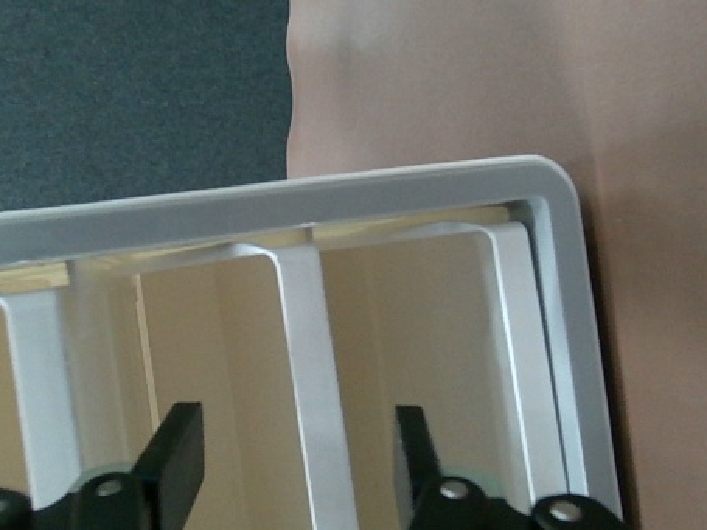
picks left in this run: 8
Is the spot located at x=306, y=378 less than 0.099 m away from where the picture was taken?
No

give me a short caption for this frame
Gripper over a divided container

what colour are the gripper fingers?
black

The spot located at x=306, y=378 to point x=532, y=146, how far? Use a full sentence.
The Euclidean distance from the spot located at x=306, y=378 to point x=532, y=146 measures 0.113 m.

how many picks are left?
8 picks

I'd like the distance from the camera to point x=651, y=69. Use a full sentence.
Point x=651, y=69 lies at roughly 0.155 m from the camera.

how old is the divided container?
can't tell from a photo

